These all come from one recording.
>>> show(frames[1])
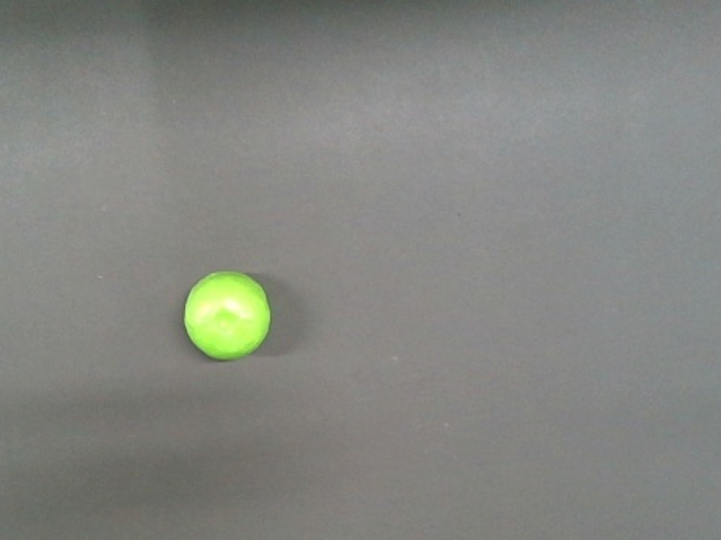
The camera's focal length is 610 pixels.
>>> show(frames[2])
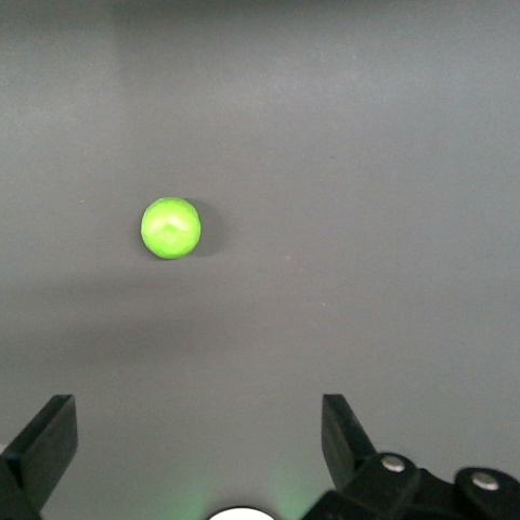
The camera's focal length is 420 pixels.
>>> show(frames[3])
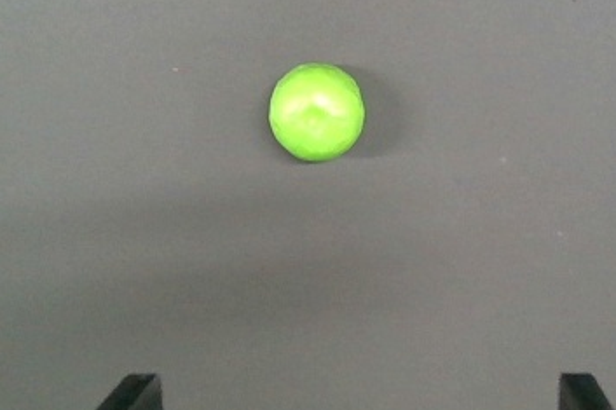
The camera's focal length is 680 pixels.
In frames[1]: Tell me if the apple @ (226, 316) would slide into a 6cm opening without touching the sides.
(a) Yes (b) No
(b)
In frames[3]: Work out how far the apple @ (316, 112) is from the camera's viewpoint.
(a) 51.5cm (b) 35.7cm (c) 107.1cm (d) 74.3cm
(a)
